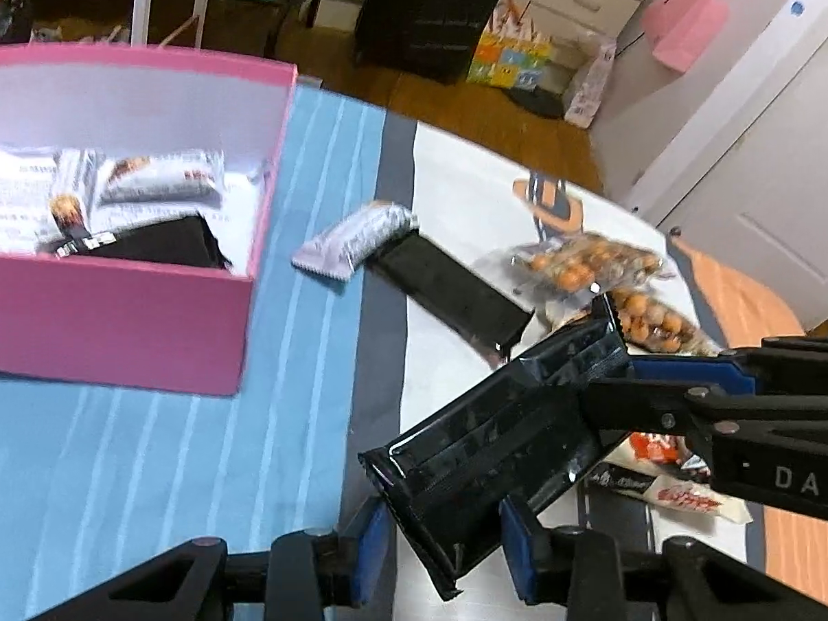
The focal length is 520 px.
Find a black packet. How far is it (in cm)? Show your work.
Location: (518, 436)
Edge pixels: (481, 382), (557, 497)
Span in the image = √((557 − 481)² + (497 − 382)²) = 138 px
Real span ≈ 4.9 cm
Distance from the camera = focal length × real span ÷ span in the image = 520 × 4.9 ÷ 138 = 18.5 cm
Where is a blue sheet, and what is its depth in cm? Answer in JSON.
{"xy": [25, 492], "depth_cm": 21.0}
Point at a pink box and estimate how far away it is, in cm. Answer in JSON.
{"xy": [167, 328], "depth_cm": 22.1}
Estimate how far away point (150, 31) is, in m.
1.063
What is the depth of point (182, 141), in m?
0.330
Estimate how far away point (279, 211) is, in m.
0.370
